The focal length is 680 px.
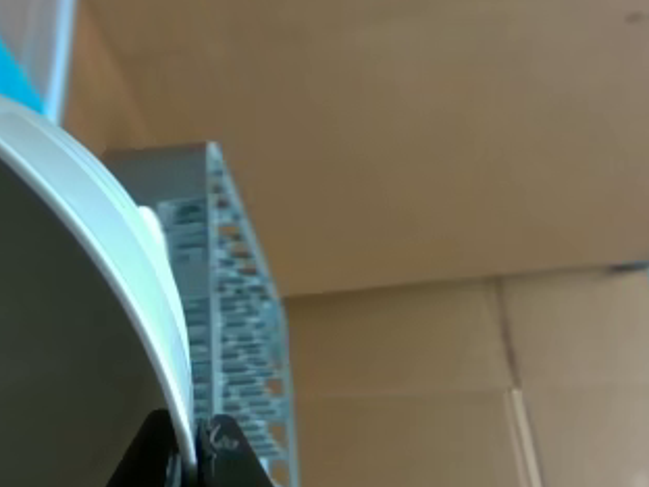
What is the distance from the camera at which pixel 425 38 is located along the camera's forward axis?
71.3 centimetres

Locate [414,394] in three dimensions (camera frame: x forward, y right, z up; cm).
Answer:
(124.3, 14.8, -26.0)

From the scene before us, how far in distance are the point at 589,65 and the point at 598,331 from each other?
2.088 ft

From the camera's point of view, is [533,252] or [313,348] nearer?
[533,252]

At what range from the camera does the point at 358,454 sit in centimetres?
119.7

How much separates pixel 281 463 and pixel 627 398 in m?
0.629

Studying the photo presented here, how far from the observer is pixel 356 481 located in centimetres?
117.8

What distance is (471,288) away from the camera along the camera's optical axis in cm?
132.9

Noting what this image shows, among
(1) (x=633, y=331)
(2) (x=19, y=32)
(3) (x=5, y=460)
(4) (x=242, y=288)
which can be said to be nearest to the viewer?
(3) (x=5, y=460)

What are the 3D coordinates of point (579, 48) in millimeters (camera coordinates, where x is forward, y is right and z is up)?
(755, 260, 204)

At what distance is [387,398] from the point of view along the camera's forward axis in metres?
1.242

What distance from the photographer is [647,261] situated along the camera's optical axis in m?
1.235

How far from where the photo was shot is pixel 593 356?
1267 mm

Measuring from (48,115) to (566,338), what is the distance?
3.862 ft

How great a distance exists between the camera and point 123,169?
607 millimetres

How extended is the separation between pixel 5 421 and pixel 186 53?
0.609 meters

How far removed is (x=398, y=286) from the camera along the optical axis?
1340 mm

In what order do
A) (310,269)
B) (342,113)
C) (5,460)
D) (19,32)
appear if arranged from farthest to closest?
1. (310,269)
2. (342,113)
3. (19,32)
4. (5,460)

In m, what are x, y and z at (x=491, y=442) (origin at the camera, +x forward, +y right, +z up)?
(1.207, 0.266, -0.326)

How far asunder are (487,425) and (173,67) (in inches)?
32.65

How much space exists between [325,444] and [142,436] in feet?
3.836

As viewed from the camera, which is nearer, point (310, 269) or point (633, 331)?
point (310, 269)

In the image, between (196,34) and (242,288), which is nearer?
(196,34)
